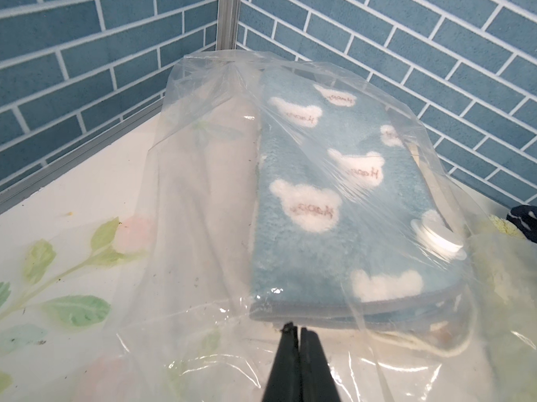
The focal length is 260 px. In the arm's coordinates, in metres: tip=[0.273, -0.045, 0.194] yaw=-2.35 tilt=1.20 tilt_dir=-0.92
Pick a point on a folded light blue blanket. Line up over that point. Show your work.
Folded light blue blanket: pixel (336, 193)
Going straight down, the gripper lands at: (227, 386)
Offset right in the image ≈ 0.074 m
Offset up in the image ≈ 0.147 m
Image right, in the arm's axes = (cos(yaw), sin(yaw)) = (cos(-2.35), sin(-2.35)) = (-0.703, -0.711)
Image up, in the arm's axes = (-sin(yaw), cos(yaw)) = (0.711, -0.703)
Move = offset right * image right + offset up * image up = 0.074 * (-0.703, -0.711) + 0.147 * (0.711, -0.703) = (0.052, -0.156) m
Goal = tip + move = (0.273, -0.045) + (0.052, -0.156) = (0.325, -0.201) m
Length of the move = sqrt(0.052^2 + (-0.156)^2) = 0.164 m
Lined up before the move (within 0.02 m)? 0.164 >= 0.02, so no
